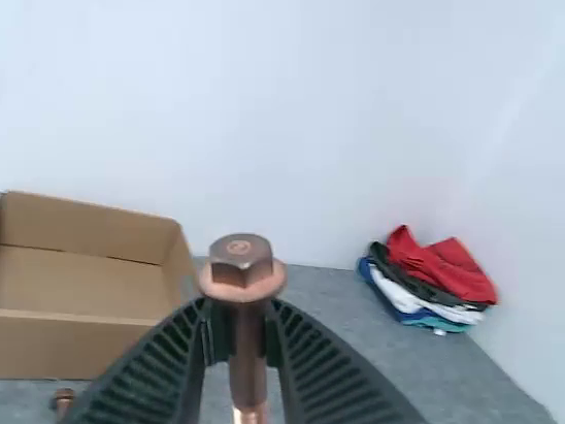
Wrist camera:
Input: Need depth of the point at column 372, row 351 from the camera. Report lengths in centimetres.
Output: 61.0 centimetres
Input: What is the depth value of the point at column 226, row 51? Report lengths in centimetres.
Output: 51.0 centimetres
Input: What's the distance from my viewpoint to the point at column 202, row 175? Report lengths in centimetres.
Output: 57.8 centimetres
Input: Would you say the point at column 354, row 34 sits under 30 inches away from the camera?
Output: Yes
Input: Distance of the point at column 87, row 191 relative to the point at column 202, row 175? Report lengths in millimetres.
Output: 135 millimetres
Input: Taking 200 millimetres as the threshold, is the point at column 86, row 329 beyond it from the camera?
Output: Yes
